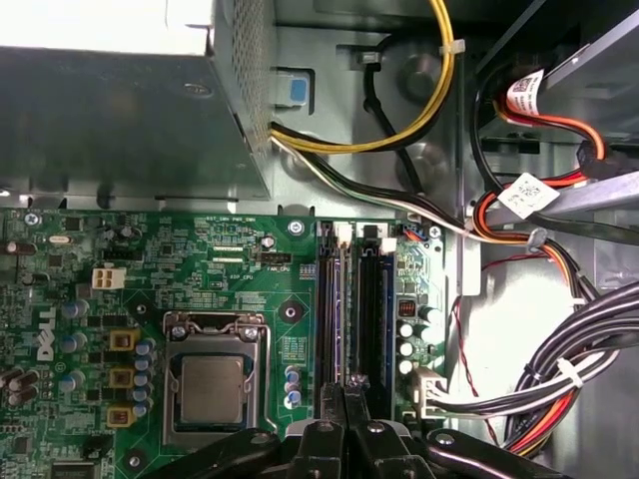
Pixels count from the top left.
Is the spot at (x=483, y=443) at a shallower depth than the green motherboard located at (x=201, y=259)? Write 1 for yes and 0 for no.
1
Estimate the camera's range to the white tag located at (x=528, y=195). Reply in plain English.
I'd say 13.7 centimeters.
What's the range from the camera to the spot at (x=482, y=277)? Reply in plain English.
The depth is 22.5 centimeters.
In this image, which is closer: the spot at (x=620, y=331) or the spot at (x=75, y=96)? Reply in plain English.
The spot at (x=75, y=96) is the nearer one.
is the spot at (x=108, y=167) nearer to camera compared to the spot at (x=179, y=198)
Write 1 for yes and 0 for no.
1
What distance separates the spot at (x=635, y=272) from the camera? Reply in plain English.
16.3 centimeters or so.
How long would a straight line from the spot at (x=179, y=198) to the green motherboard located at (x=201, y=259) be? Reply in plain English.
It comes to 3.5 centimeters.
